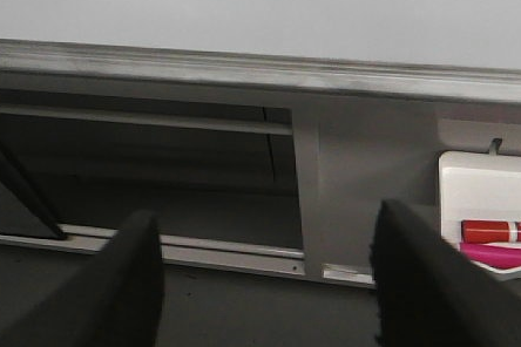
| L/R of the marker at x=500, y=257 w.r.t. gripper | right |
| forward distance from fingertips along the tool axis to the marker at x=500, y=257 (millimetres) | 234 |
